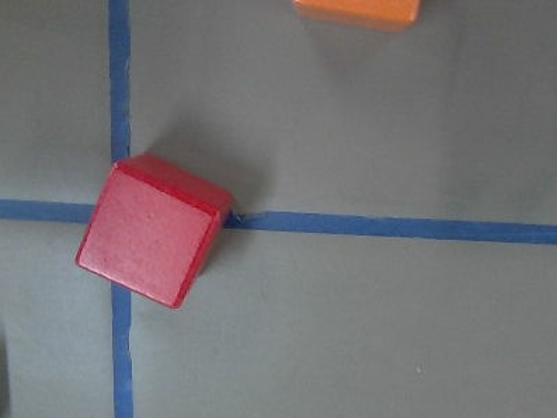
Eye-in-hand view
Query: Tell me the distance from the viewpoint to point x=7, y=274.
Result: around 33.9 centimetres
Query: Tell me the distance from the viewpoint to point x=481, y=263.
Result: around 32.1 centimetres
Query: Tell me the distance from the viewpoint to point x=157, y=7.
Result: around 31.2 centimetres
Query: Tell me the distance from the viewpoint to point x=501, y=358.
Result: around 32.9 centimetres
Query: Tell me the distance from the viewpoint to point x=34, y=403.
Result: around 35.1 centimetres
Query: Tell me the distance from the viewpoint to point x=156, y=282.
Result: around 28.4 centimetres
